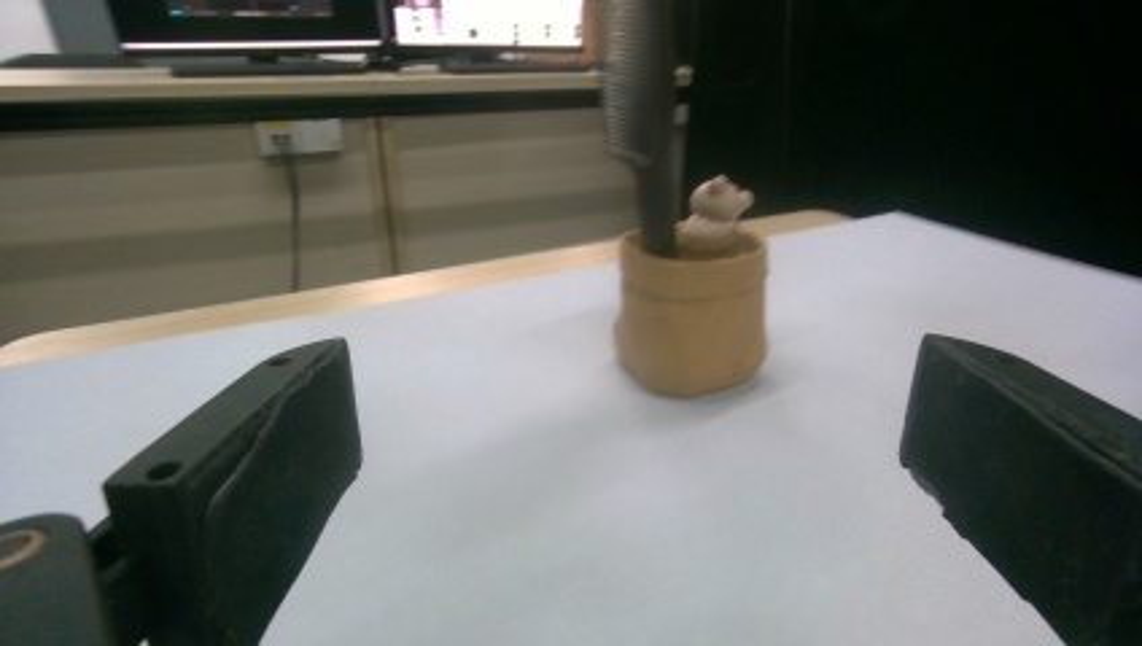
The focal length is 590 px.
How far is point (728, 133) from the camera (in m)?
1.426
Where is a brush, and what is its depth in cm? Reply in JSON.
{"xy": [639, 44], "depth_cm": 23.8}
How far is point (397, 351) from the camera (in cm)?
35.2
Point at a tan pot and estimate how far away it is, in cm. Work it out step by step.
Pixel: (690, 316)
Endpoints: (620, 314), (763, 314)
Apparent size = 763 − 620 = 143 px
Physical size ≈ 7.5 cm
Depth = focal length × physical size ÷ apparent size = 590 × 7.5 ÷ 143 = 30.9 cm
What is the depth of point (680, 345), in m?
0.295
